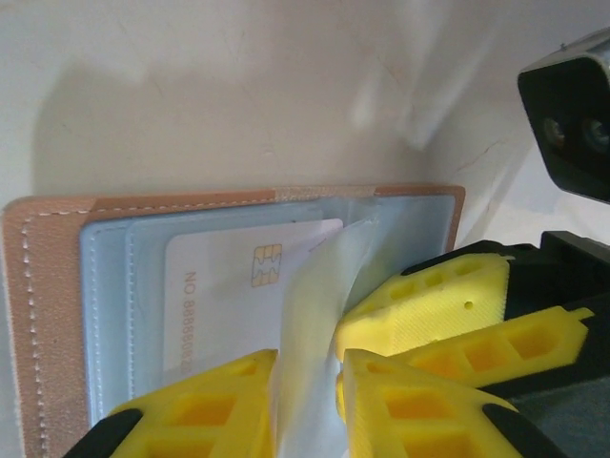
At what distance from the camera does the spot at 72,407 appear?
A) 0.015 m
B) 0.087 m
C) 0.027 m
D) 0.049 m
B
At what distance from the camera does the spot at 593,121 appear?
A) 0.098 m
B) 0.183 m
A
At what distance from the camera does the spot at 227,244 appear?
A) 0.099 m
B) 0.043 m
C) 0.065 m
A
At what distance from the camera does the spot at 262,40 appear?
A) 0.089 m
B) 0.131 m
A
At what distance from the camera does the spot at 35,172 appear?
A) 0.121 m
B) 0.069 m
B
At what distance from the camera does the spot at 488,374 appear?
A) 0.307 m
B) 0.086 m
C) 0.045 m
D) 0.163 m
B
